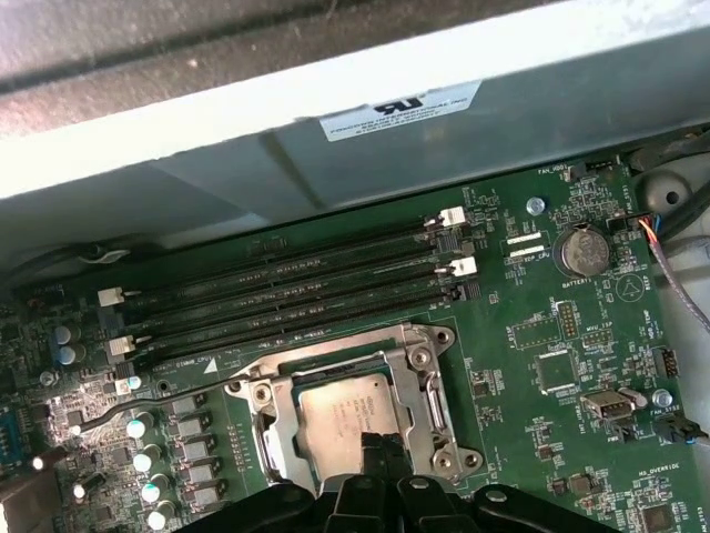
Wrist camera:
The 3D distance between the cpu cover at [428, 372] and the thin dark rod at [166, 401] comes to 114 millimetres.
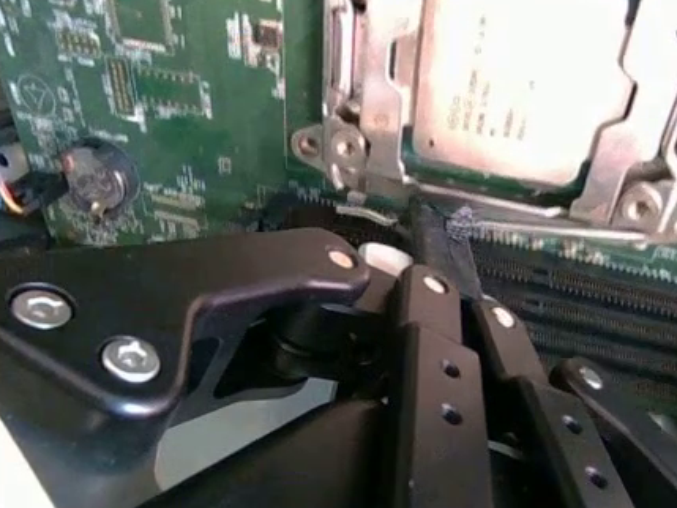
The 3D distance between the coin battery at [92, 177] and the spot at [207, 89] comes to 50 millimetres.
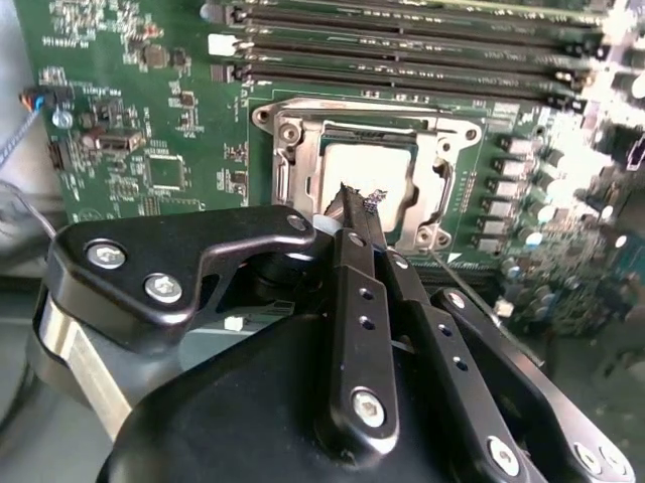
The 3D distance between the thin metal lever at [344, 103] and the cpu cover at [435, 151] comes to 46 millimetres.
